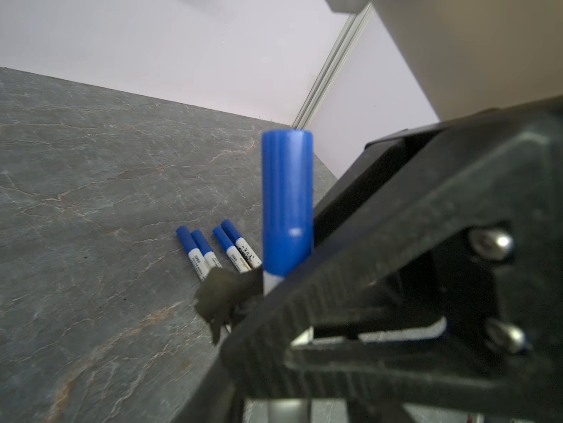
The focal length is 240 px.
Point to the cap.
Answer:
(286, 204)

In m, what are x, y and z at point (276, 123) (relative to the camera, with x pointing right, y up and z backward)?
(-0.014, 0.249, -0.715)

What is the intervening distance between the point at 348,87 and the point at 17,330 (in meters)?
0.79

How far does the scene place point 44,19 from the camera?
1.157 feet

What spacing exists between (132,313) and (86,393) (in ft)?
0.19

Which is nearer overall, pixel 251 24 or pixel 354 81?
pixel 251 24

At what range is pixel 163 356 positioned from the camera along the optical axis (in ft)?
0.70

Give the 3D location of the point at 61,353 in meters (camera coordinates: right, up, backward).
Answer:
(-0.167, -0.100, -0.187)

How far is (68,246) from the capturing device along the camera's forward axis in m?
0.24

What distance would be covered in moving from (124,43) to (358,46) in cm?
57.8

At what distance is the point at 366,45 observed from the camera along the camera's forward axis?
2.141 ft

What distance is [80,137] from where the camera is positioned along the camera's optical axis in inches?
13.00

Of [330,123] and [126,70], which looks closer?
[126,70]

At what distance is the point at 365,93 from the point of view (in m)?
0.67

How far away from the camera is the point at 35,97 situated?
0.34m

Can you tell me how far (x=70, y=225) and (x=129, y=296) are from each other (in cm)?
9.7

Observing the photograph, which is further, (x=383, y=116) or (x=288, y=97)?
(x=288, y=97)

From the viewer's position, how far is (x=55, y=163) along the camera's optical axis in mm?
288
